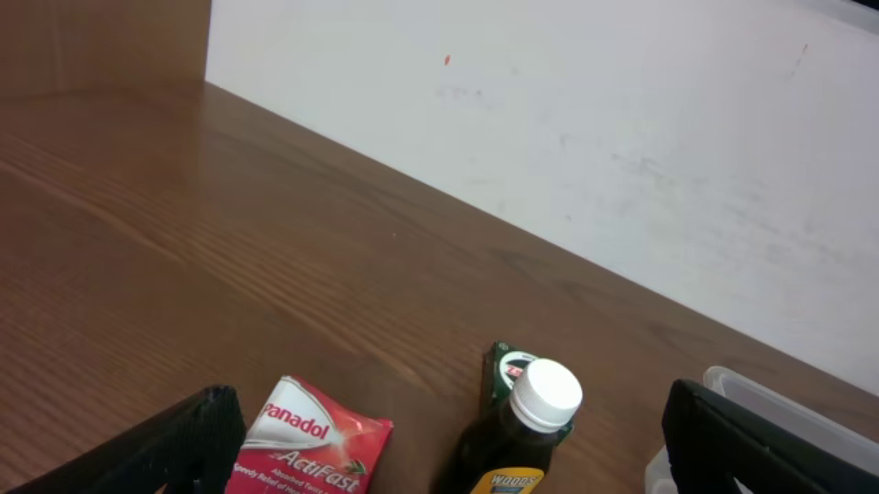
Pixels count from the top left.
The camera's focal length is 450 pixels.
What's the fingertip-to-target distance if the target is the small dark bottle? No need to be exact.
Answer:
roughly 143 mm
Along the approach direction, how far must the gripper still advance to reach the white cap? No need to be exact.
Answer:
Close to 83 mm.
sideways move needed to align with the white cap? No need to be exact.
Answer:
Probably 48 mm to the right.
